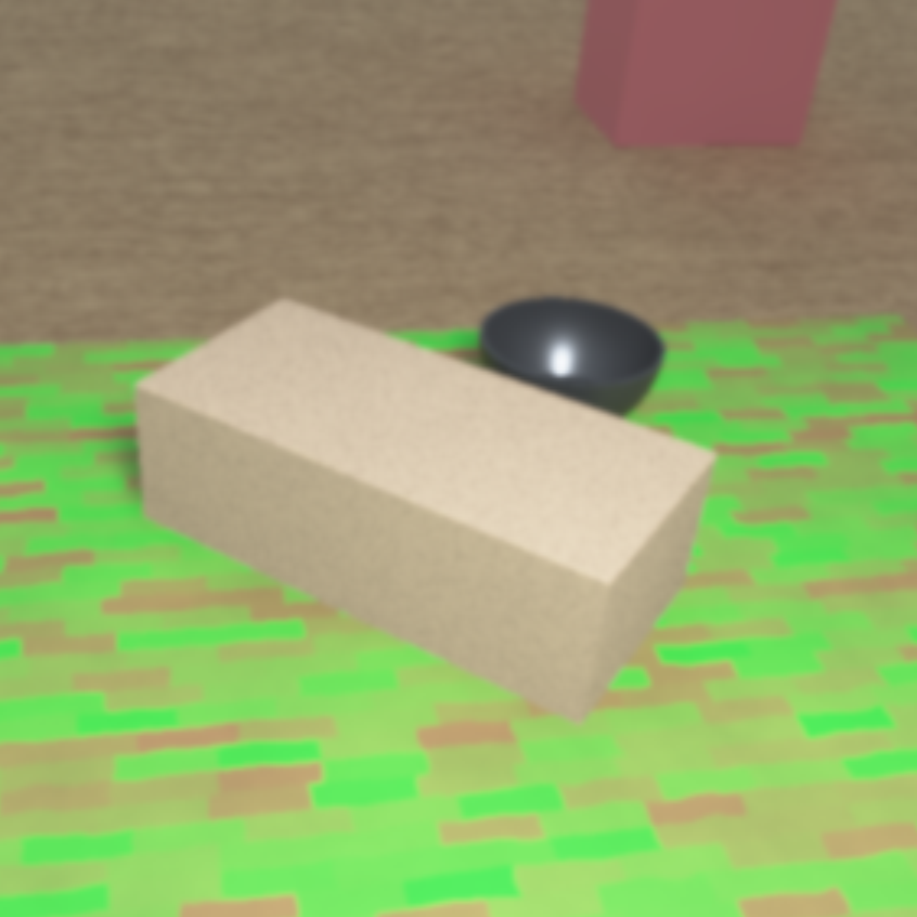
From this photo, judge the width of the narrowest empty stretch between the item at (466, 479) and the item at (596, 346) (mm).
46
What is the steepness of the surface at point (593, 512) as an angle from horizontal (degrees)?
0
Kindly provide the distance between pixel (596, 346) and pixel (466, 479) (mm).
195
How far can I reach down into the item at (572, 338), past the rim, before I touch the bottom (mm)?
32
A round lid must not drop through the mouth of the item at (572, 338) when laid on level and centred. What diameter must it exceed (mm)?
77
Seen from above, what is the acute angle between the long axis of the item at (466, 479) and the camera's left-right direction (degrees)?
30
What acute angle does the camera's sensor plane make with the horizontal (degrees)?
57
